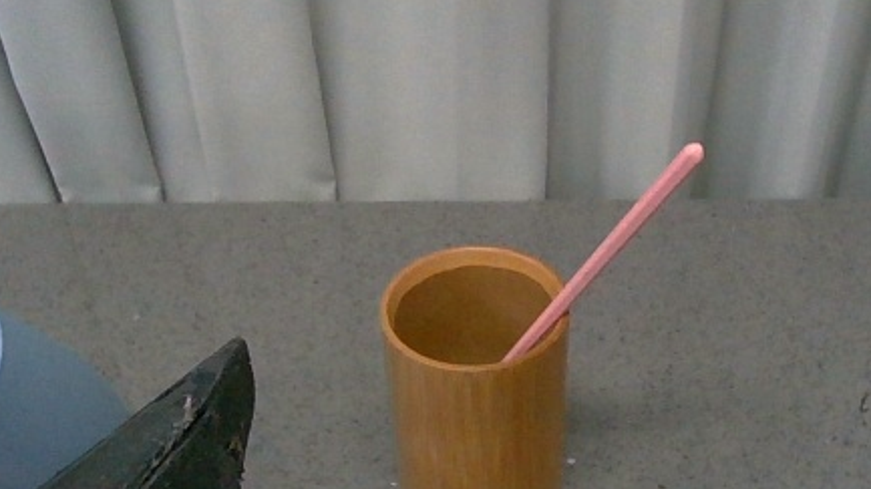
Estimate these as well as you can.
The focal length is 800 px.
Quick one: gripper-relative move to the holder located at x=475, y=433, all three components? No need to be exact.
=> left by 17mm, down by 184mm, forward by 156mm
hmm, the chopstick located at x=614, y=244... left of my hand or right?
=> right
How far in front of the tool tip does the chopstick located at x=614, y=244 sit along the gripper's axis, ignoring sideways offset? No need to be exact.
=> 179mm
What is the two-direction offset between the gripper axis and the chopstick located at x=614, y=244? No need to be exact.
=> right by 36mm, down by 106mm
